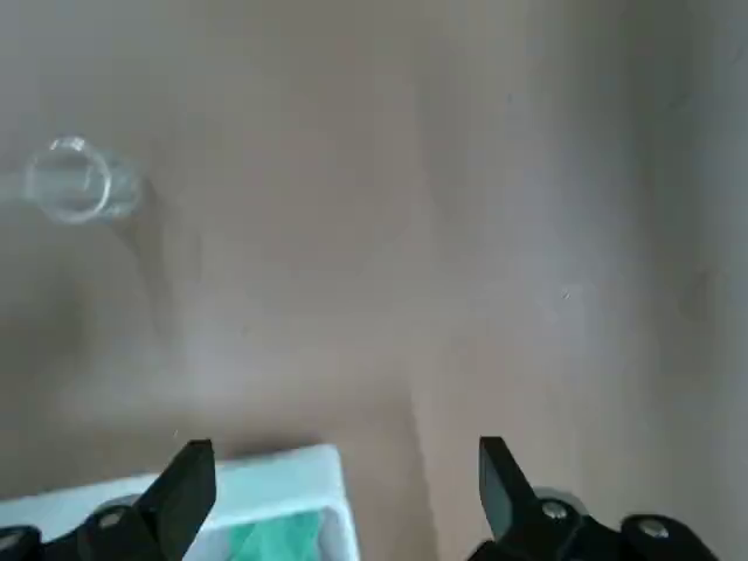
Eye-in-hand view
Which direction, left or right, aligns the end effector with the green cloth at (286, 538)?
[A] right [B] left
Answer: B
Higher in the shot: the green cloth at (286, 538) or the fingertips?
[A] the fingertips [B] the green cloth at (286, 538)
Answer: A
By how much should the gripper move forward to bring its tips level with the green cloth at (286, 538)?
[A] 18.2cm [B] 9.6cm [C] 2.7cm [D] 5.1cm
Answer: A
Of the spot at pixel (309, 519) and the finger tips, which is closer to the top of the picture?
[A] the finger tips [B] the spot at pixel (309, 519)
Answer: A
